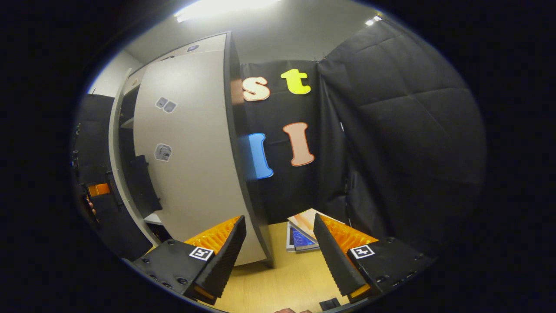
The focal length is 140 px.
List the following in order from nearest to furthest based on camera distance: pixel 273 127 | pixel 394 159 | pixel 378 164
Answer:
pixel 394 159 → pixel 378 164 → pixel 273 127

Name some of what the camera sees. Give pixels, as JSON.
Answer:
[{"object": "wooden floor", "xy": [278, 282]}]

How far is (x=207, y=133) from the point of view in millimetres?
279

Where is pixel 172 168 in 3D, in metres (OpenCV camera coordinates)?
(-0.252, 0.022, 0.258)

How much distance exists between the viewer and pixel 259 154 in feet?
2.427

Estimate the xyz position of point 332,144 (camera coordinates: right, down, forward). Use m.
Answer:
(0.364, -0.112, 0.870)

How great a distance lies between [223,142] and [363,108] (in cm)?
68.3

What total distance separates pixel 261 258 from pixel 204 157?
0.408 metres

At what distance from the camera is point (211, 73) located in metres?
0.266

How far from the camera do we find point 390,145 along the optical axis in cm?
47.7

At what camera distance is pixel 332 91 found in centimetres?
80.8

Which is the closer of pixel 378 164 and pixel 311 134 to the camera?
pixel 378 164

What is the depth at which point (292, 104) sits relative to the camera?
0.825 m

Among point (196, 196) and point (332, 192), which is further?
point (332, 192)

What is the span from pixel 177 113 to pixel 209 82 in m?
0.121

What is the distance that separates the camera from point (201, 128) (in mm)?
274

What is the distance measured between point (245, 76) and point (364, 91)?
0.806 meters

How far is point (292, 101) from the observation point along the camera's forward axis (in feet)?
2.712
